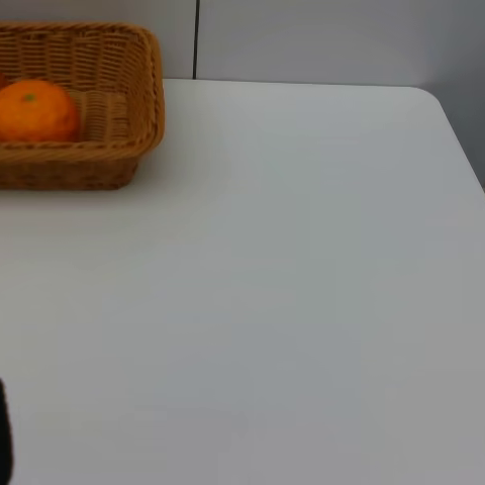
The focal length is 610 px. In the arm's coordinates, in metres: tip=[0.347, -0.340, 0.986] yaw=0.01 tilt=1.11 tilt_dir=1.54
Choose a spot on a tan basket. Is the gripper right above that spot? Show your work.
Tan basket: at (125, 162)
Going straight down, the gripper lands: below the picture
Offset right in the picture: about -0.073 m
Offset up in the picture: about 0.321 m
Picture right, in the arm's axes = (cos(yaw), sin(yaw)) = (cos(0.01), sin(0.01)) = (1.000, 0.010)
Picture up, in the arm's axes = (-sin(yaw), cos(yaw)) = (-0.010, 1.000)
Move = offset right * picture right + offset up * picture up = -0.073 * (1.000, 0.010) + 0.321 * (-0.010, 1.000) = (-0.076, 0.320) m
Goal = tip + move = (0.347, -0.340) + (-0.076, 0.320) = (0.271, -0.020) m
Distance to move = sqrt((-0.076)^2 + 0.320^2) = 0.329 m
Lined up (within 0.02 m)? 0.329 >= 0.02, so no
